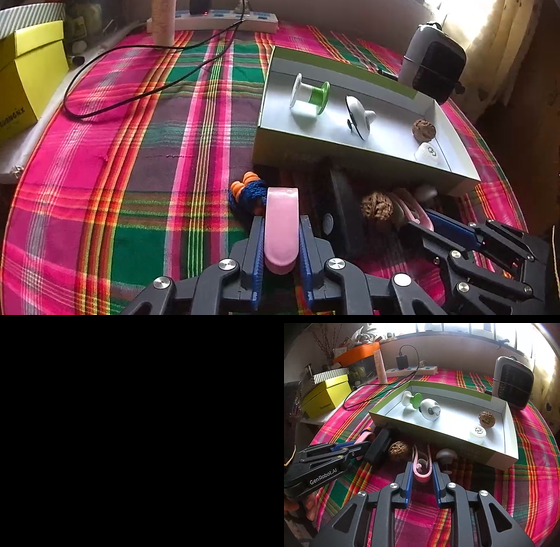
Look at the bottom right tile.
width of the walnut at (398, 451) in centimeters? Roughly is fine. Answer in JSON.
Answer: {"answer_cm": 3}
As seen in the photo, which lies farther from the camera: the power strip at (412, 370) or the pink looped clip at (422, 465)? Answer in JSON.
Answer: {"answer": "power strip"}
